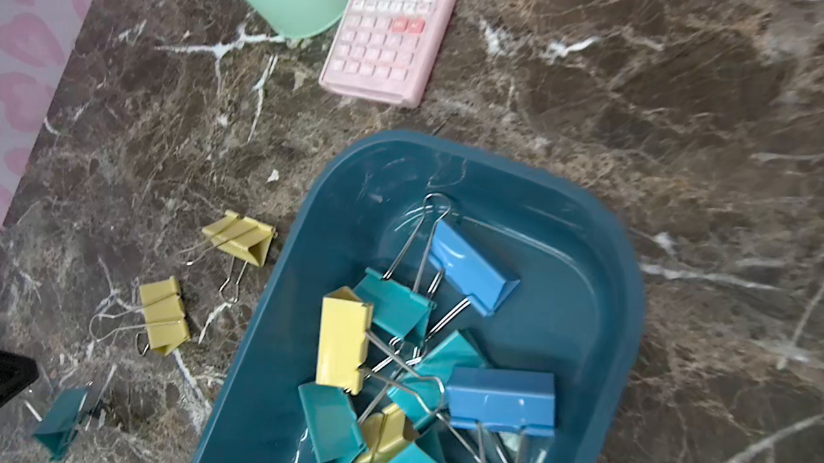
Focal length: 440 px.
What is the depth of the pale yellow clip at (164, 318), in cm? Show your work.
Physical size ≈ 5.2 cm
Endpoints: (156, 283), (172, 350)
Apparent size = √((172 − 156)² + (350 − 283)²) = 69 px
Distance = focal length × physical size ÷ apparent size = 440 × 5.2 ÷ 69 = 33.2 cm
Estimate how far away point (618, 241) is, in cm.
16.0
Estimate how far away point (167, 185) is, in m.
0.383
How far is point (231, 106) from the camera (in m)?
0.370
